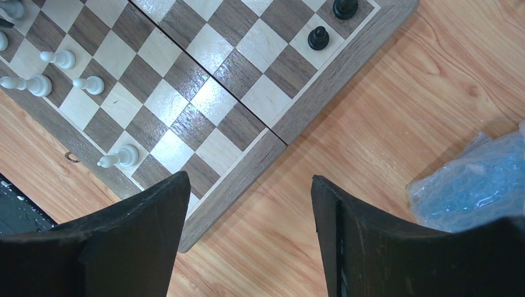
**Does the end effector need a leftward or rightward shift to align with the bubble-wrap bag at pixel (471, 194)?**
right

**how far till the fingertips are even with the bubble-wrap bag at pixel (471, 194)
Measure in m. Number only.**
0.011

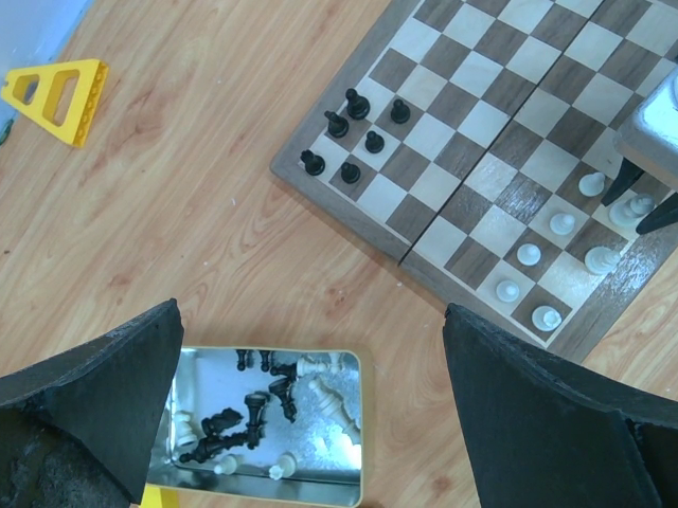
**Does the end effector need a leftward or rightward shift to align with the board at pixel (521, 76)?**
right

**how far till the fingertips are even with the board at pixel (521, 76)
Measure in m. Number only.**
0.251

